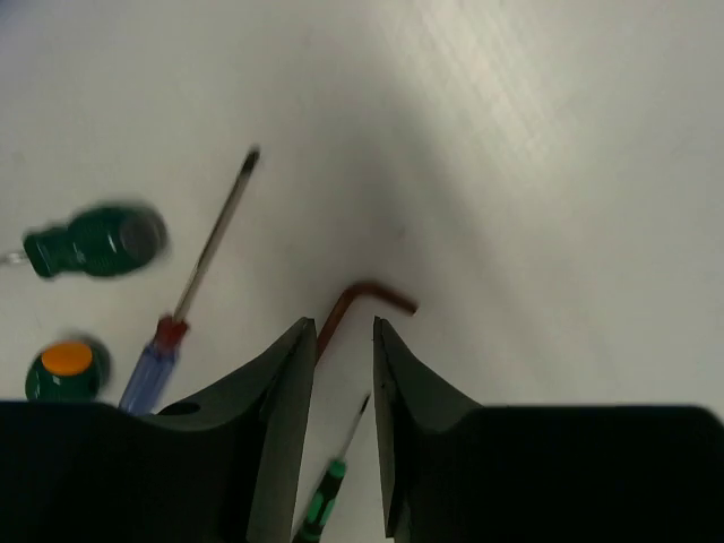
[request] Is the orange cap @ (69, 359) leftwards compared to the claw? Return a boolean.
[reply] True
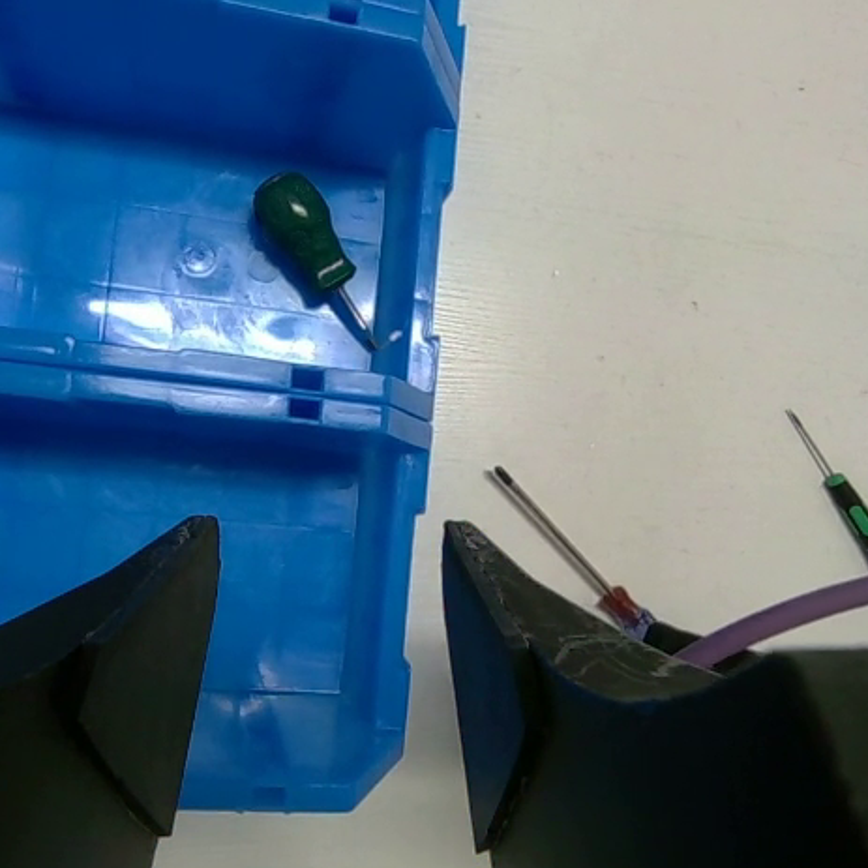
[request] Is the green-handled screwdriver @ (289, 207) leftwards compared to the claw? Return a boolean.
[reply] True
